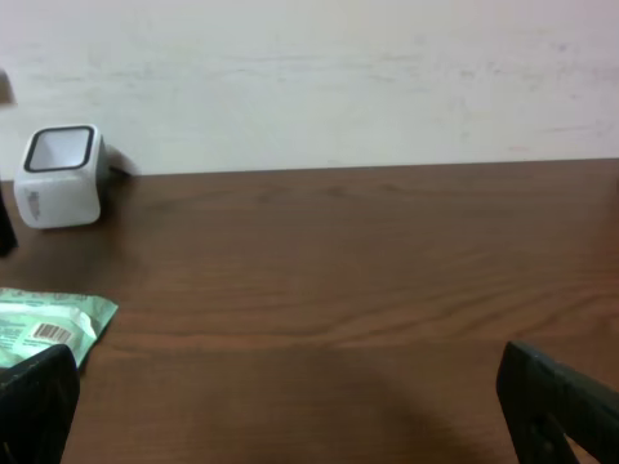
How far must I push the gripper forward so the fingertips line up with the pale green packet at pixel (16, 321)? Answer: 18.2 cm in the pointing direction.
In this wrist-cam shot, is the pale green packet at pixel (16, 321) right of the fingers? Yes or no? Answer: no
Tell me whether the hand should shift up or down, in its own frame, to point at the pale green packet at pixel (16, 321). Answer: Go down.
